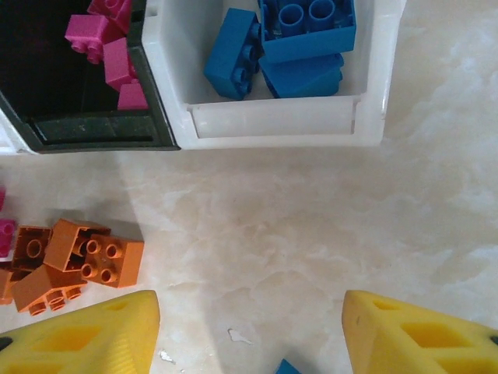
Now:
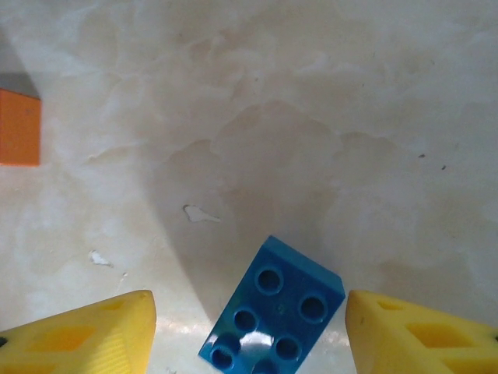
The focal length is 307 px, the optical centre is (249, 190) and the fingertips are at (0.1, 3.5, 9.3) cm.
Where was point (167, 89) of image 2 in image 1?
[226, 251]
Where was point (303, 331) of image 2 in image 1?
out of view
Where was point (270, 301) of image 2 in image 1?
out of view
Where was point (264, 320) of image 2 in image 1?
out of view
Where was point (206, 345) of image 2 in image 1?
out of view
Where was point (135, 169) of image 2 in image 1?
[200, 299]
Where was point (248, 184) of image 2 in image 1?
[272, 321]
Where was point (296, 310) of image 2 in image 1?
out of view
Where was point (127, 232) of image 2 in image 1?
[188, 341]
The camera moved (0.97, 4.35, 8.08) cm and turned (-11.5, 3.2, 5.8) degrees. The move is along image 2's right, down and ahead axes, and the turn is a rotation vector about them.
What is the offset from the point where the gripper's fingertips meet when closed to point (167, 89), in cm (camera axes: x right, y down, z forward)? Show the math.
Match in image 1: (226, 251)
Lens distortion: small
Corrected for the turn = (226, 251) rotated by (11.5, -3.2, -5.8) degrees = (212, 192)
Parallax in y = 192 - 89 = 103 px
Pixels from centre = 192 - 190 = 2 px
Depth = (focal length * move down - pixels from centre * move ahead) / parallax = (307 * 4.35 - 2 * 8.08) / 103 = (1335.45 - 16.16) / 103 = 1319.29 / 103 = 12.8 cm
Right of the camera = (x - centre x) * depth / focal length = (167 - 249) * 12.8 / 307 = -3.4 cm
Down from the camera = (y - centre y) * depth / focal length = (89 - 190) * 12.8 / 307 = -4.2 cm
From the fingertips = (right, down, depth) - fingertips = (-3.4, -4.2, 12.8) - (0.1, 3.5, 9.3) = (-3.5, -7.7, 3.5) cm
Would the fingertips close on that exact spot? no
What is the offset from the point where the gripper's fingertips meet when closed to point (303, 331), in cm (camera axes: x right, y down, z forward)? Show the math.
Match in image 1: out of view, so can't triangulate
Depth by eye: about 9.9 cm
Right of the camera = (x - centre x) * depth / focal length = (303 - 249) * 9.9 / 307 = 1.7 cm
Down from the camera = (y - centre y) * depth / focal length = (331 - 190) * 9.9 / 307 = 4.5 cm
From the fingertips = (right, down, depth) - fingertips = (1.7, 4.5, 9.9) - (0.1, 3.5, 9.3) = (1.6, 1.0, 0.6) cm
Would the fingertips close on that exact spot? maybe
